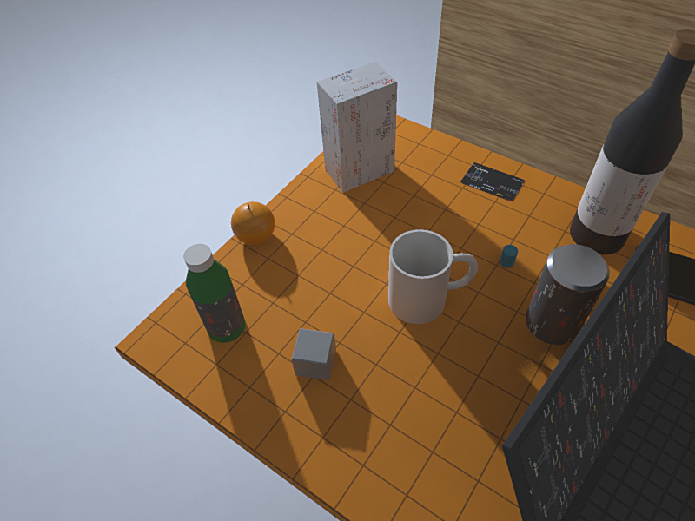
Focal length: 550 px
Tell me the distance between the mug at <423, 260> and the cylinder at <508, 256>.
12 centimetres
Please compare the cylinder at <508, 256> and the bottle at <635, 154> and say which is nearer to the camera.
the bottle
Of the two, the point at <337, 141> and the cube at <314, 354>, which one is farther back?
the point at <337, 141>
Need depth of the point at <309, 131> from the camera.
239 centimetres
